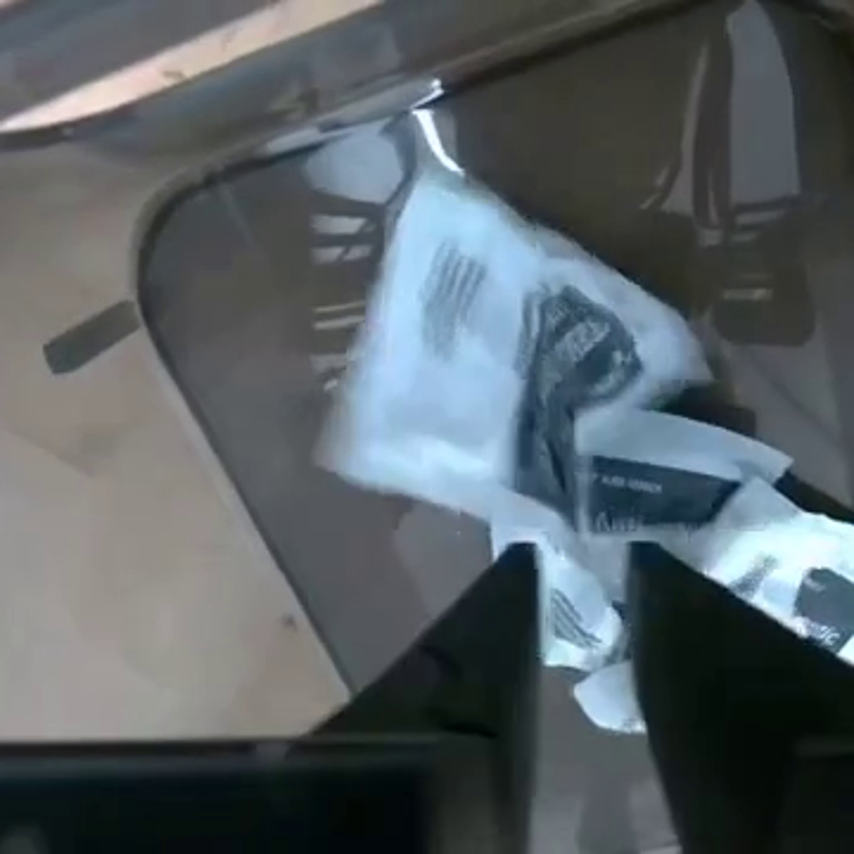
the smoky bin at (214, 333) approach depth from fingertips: 3.0 centimeters.
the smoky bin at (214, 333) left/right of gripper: Left.
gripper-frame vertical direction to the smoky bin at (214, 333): Up.
